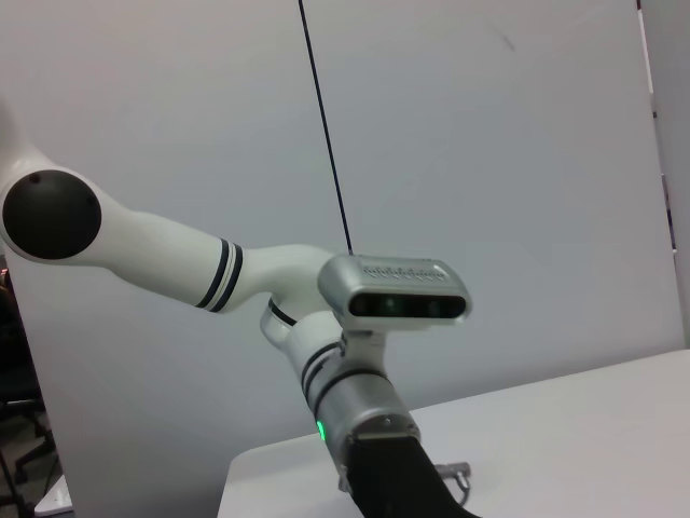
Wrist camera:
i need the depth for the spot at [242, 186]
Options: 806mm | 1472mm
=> 806mm
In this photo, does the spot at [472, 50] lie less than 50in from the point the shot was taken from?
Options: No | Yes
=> Yes
